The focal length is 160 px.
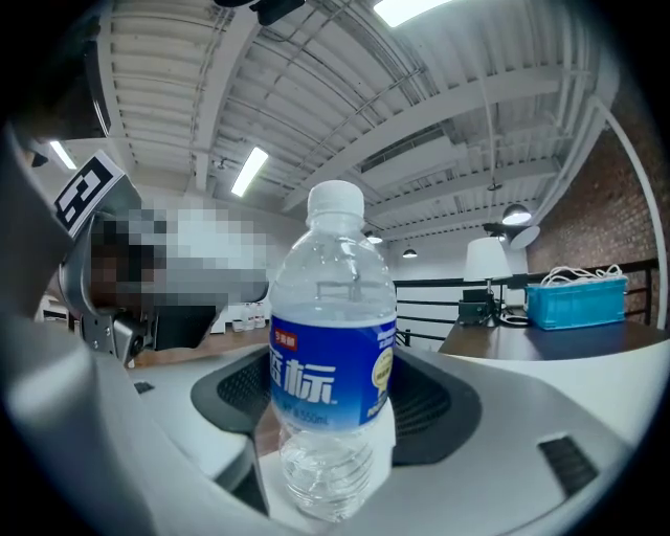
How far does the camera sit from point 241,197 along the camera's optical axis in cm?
278.5

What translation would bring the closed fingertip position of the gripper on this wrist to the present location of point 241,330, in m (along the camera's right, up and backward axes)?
(-1.623, -1.059, -2.315)

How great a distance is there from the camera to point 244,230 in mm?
2859

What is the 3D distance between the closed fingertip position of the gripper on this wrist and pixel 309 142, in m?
2.524

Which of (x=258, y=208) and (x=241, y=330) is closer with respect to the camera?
(x=241, y=330)

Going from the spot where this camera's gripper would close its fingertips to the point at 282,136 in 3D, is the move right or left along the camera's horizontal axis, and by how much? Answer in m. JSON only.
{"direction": "left", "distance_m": 0.698}

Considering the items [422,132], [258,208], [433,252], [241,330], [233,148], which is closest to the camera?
[422,132]

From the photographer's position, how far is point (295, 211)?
361.1 cm

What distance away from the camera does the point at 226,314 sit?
7.943 ft

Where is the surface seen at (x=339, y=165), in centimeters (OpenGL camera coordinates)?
(7.7, 148.5, -208.9)

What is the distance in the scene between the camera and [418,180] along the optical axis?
100.28 inches

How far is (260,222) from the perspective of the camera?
3.077 meters

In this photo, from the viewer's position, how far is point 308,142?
185.8 cm

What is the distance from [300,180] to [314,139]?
97.6 cm

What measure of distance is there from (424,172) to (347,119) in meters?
1.378

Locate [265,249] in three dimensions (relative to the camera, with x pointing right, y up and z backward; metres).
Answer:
(-1.442, 0.358, -3.129)

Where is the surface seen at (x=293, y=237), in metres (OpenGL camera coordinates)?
(-0.952, 0.694, -3.582)

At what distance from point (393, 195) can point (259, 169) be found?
8.752ft

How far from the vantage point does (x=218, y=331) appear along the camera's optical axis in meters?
2.143

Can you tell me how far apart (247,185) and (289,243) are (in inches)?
66.43

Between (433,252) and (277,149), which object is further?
(433,252)

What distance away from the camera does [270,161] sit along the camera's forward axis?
7.096 ft

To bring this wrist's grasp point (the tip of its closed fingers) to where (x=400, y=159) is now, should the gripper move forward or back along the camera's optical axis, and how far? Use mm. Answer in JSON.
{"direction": "forward", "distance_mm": 1679}

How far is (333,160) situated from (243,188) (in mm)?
1411

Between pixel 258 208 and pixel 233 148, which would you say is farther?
pixel 258 208

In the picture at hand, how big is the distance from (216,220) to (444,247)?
5.932 metres

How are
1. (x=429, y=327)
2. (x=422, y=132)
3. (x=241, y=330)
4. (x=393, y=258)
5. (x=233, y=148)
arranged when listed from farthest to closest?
1. (x=393, y=258)
2. (x=429, y=327)
3. (x=241, y=330)
4. (x=233, y=148)
5. (x=422, y=132)
